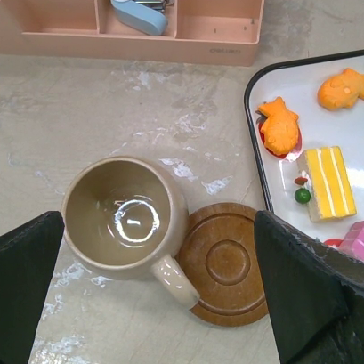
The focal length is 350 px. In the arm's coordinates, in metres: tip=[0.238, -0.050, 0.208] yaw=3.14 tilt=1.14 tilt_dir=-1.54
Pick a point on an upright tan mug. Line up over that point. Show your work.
Upright tan mug: at (123, 221)
Spot straight below the gripper: (174, 241)
Offset right in the image: about -0.053 m
Offset up in the image: about 0.025 m
Image right, in the arm's axes = (cos(yaw), sin(yaw)) = (cos(3.14), sin(3.14)) = (-1.000, 0.002)
Image up, in the arm's axes = (-sin(yaw), cos(yaw)) = (-0.002, -1.000)
Move = offset right * image right + offset up * image up = -0.053 * (-1.000, 0.002) + 0.025 * (-0.002, -1.000) = (0.053, -0.025) m
Goal = tip + move = (0.238, -0.050) + (0.053, -0.025) = (0.291, -0.075) m
Distance to move = sqrt(0.053^2 + (-0.025)^2) = 0.059 m
Lined up already (within 0.02 m)? 0.059 >= 0.02, so no
